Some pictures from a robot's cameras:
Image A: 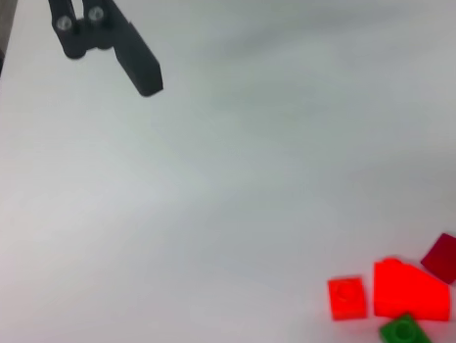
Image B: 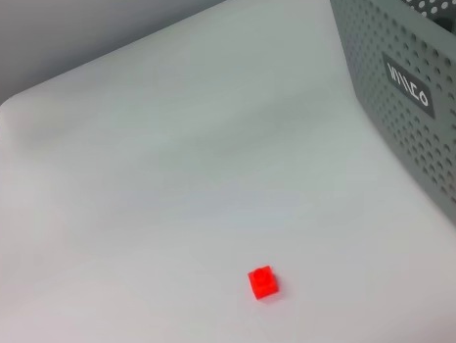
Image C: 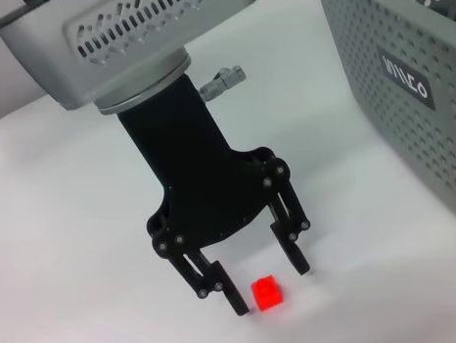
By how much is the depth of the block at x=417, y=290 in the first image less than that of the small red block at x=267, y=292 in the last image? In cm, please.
11.2 cm
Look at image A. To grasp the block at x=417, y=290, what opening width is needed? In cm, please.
Around 2.1 cm
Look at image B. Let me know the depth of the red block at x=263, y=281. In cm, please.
Around 38.9 cm
